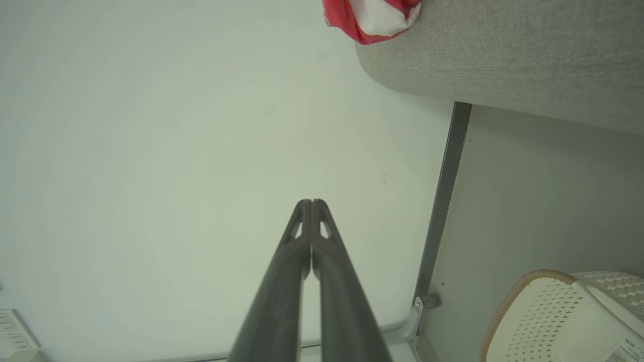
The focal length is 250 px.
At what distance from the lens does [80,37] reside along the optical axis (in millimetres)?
426

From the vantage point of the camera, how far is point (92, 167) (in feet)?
1.745

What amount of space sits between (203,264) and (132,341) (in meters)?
0.410

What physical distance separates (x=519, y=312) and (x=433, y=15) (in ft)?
1.544

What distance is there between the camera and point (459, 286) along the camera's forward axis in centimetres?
71.2

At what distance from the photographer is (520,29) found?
0.441ft

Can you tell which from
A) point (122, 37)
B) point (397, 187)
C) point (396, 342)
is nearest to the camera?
point (122, 37)

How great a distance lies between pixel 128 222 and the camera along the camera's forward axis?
603mm

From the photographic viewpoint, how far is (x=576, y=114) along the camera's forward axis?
0.491 feet

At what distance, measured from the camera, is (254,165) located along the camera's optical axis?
0.593m

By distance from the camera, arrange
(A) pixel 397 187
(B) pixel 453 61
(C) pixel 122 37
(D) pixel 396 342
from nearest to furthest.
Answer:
(B) pixel 453 61 < (C) pixel 122 37 < (A) pixel 397 187 < (D) pixel 396 342

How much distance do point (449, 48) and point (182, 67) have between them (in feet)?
1.612

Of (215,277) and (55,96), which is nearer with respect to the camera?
(55,96)

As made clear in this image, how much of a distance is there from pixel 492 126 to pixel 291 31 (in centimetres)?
49.3

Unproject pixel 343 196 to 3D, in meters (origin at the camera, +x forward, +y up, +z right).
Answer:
(0.669, 0.006, 0.061)

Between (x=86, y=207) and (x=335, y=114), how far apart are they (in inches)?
24.88

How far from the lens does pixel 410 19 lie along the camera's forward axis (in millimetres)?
206

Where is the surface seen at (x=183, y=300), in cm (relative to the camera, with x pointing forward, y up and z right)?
(74.1, -31.6, -42.4)

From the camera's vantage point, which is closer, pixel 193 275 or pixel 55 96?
pixel 55 96

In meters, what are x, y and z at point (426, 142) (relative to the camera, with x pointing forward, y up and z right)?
(0.636, 0.146, 0.273)

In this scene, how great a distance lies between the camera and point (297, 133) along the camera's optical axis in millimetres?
573

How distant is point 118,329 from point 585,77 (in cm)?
111.1
